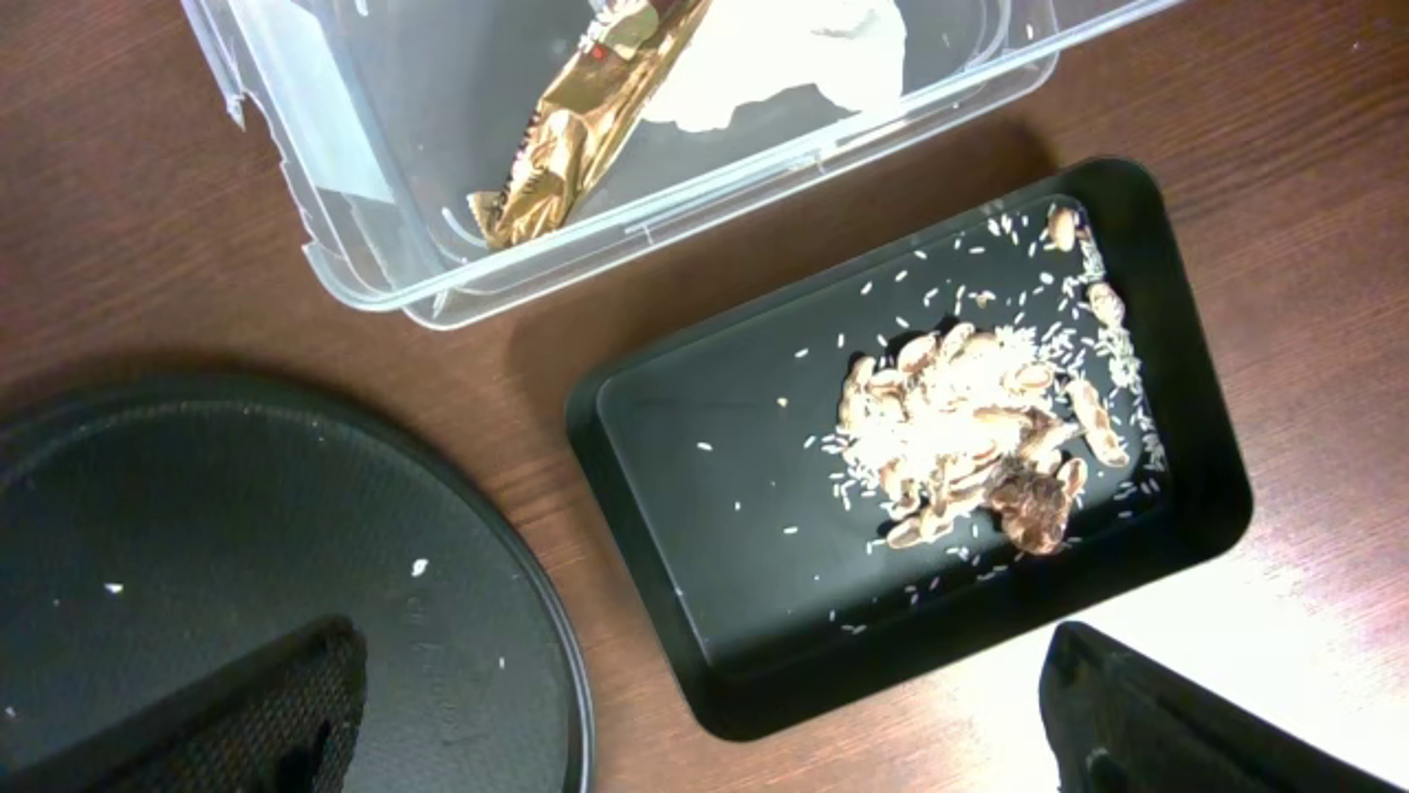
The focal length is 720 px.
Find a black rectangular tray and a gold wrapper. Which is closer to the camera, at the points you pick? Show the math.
Black rectangular tray: at (760, 593), depth: about 35.6 cm
Gold wrapper: at (613, 73), depth: about 27.8 cm
Depths: 27.8 < 35.6
Closer to the camera: gold wrapper
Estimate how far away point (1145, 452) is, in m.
0.347
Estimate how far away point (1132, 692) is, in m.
0.075
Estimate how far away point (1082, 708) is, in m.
0.085
